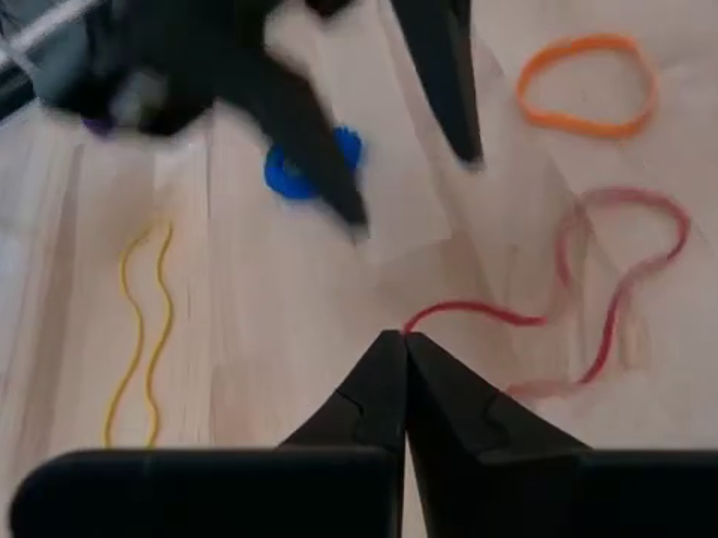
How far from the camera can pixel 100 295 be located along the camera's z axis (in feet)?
1.000

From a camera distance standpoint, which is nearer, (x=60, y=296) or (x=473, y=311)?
(x=473, y=311)

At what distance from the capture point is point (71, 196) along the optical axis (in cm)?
37.7

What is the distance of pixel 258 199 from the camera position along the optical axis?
0.282 meters

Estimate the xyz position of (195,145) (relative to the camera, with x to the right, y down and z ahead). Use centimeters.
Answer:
(-11.3, -8.5, 33.4)

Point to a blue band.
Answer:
[284, 181]

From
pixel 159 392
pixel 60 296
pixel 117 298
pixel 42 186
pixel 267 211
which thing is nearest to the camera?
pixel 159 392

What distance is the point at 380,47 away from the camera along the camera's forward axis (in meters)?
0.297

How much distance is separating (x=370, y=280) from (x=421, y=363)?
0.454ft

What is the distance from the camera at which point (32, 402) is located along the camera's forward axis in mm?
287

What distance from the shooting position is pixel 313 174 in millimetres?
129

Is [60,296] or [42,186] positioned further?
[42,186]

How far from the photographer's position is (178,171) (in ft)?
1.082

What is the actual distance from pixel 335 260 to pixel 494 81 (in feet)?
0.400

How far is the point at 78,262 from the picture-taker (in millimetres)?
332

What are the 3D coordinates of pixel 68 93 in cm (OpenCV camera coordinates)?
(-9.2, -5.6, 15.2)

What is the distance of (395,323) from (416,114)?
11.8 centimetres

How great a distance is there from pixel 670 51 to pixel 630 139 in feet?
0.162
